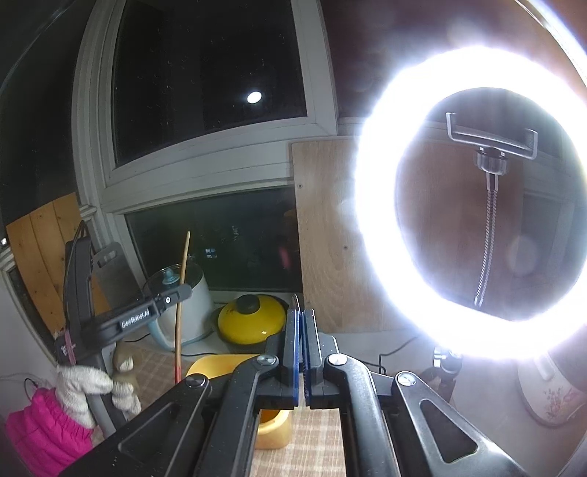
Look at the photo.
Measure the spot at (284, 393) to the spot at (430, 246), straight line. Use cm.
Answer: roughly 44.1 centimeters
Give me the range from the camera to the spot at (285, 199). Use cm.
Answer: The depth is 51.7 centimeters.
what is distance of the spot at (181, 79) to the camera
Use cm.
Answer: It's 37.7 centimeters away.
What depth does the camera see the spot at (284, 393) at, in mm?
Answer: About 65 millimeters.
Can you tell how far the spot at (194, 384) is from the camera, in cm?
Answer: 6.2 centimeters, roughly.
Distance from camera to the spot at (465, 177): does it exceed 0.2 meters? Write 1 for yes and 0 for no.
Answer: 1
